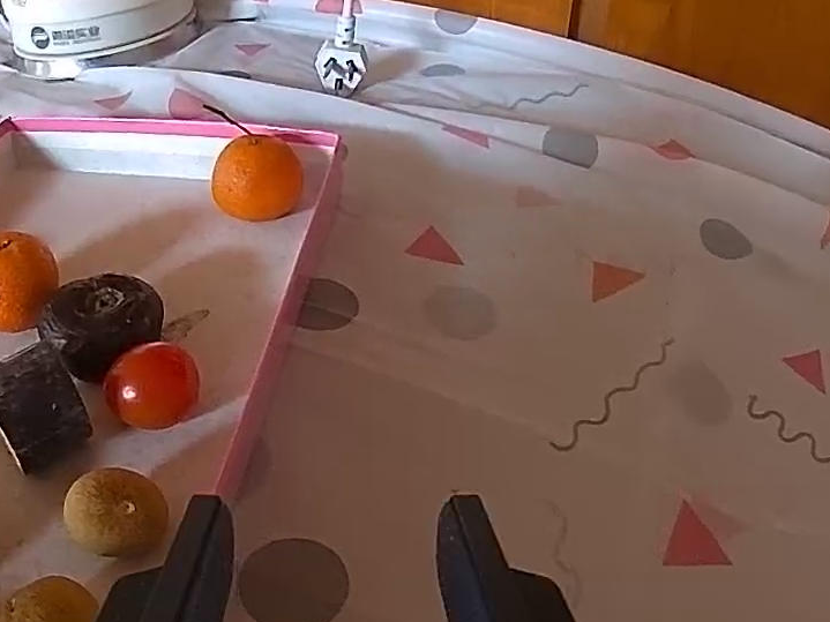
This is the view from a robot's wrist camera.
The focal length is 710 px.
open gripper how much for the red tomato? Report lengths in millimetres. 30 mm
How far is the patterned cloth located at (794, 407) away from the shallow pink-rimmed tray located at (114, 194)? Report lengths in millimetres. I'd say 329 mm.
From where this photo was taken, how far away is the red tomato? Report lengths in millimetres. It's roughly 216 mm from the lens.
